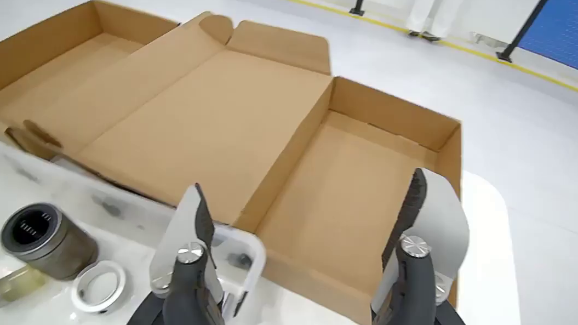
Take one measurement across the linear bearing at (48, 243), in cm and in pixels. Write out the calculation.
Actual size: about 5.3 cm
Edges: (34, 269), (66, 215)
Size in pixels = sqrt((66 - 34)^2 + (269 - 215)^2) = 63 px
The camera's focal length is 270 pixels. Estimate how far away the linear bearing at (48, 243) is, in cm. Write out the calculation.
Distance = focal length * actual size / size in pixels = 270 * 5.3 / 63 = 22.7 cm
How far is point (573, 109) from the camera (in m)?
1.980
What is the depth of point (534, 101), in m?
1.947
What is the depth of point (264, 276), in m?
0.274
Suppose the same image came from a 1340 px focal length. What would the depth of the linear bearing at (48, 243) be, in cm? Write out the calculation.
Distance = focal length * actual size / size in pixels = 1340 * 5.3 / 63 = 112.7 cm
